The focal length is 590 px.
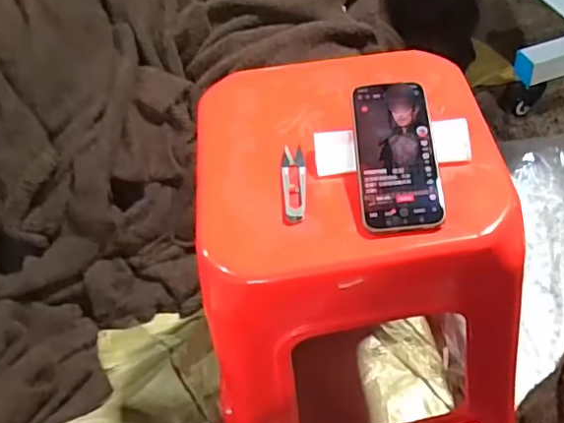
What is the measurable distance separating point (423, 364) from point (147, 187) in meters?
0.56

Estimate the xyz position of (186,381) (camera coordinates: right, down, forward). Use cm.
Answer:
(-14.6, 27.4, 100.5)

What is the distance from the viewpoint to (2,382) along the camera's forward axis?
991mm

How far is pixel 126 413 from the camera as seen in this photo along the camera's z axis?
997 mm

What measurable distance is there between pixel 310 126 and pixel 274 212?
125 millimetres

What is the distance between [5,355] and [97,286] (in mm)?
162

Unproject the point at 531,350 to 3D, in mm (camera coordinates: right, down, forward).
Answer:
(419, 236, 942)

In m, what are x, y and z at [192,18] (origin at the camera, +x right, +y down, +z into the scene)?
(-0.154, -0.350, 1.118)

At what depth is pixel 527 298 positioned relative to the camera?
100.2 cm

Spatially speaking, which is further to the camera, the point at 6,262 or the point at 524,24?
the point at 524,24

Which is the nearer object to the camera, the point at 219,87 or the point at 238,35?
the point at 219,87

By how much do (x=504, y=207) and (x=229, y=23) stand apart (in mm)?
735

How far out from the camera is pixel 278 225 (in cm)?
55.0

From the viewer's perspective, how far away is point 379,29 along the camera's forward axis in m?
1.20

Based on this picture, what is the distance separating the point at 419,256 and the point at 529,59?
34.81 inches

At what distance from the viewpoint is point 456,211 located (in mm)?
526

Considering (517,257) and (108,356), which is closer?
(517,257)

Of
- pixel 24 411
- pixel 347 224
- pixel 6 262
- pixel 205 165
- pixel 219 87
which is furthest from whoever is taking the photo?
pixel 6 262

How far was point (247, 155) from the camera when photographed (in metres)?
0.61

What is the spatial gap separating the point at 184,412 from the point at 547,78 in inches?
39.09

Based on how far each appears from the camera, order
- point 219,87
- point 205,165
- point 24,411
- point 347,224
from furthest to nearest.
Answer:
point 24,411, point 219,87, point 205,165, point 347,224

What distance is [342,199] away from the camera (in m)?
0.56

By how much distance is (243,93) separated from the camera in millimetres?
665
